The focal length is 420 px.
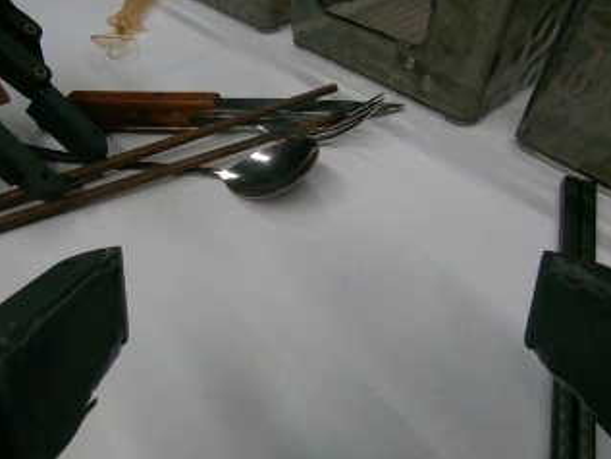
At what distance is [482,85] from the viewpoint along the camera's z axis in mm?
214

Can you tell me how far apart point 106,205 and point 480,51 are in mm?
195

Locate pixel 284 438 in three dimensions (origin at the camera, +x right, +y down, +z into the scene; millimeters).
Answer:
(-7, 66, 131)

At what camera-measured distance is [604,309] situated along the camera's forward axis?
0.069m

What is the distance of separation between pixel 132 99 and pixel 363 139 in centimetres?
13.5

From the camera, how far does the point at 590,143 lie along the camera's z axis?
0.616ft

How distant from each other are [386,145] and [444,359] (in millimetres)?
117

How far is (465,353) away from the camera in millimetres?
147

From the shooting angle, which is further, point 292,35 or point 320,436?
point 292,35

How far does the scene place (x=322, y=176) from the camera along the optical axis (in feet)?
0.686

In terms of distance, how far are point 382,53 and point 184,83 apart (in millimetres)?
129

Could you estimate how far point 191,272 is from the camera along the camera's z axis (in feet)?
0.570

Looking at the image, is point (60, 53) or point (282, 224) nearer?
point (282, 224)

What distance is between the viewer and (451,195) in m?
0.197

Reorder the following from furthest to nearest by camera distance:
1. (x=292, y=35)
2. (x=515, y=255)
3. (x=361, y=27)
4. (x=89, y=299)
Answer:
1. (x=292, y=35)
2. (x=361, y=27)
3. (x=515, y=255)
4. (x=89, y=299)

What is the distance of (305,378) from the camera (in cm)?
14.3

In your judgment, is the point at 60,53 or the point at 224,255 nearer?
the point at 224,255

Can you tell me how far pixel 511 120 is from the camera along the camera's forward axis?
0.230 metres

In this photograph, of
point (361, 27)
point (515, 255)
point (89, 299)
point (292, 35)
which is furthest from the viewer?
point (292, 35)

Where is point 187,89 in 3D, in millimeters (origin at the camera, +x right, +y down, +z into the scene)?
(-77, -91, 270)

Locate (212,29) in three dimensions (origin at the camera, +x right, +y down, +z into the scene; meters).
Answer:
(-0.073, -0.158, 0.326)

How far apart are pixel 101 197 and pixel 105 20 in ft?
0.758

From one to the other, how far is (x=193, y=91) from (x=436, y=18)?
13.8cm
